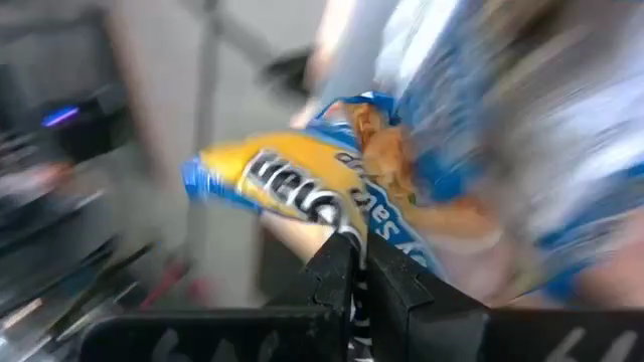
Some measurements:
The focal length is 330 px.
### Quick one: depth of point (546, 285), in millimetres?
The depth is 209 millimetres.

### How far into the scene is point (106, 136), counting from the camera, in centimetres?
It's about 286.7 centimetres away.

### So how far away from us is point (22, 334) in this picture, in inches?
Somewhere near 104.6 inches.

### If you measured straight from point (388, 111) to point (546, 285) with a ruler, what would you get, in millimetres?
About 154 millimetres.

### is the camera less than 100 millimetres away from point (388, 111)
no

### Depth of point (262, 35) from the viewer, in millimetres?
Roughly 1364 millimetres.

